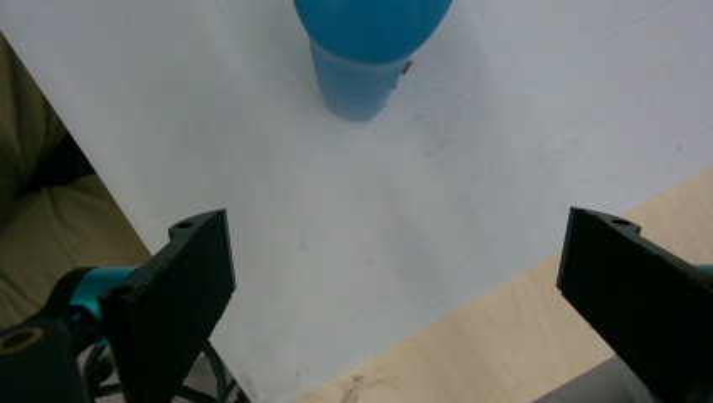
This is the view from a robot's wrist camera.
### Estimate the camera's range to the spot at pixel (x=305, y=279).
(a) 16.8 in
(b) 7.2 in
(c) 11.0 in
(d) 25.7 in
c

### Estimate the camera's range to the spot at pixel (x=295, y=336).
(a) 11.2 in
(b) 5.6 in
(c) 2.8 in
a

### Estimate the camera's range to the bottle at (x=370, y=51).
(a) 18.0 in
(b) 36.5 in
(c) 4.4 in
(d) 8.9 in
c

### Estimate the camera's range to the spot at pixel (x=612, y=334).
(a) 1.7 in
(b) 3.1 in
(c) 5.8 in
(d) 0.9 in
b

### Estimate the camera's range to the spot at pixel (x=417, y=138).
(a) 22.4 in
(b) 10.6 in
b

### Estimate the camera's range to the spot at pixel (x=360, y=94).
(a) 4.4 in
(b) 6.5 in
b

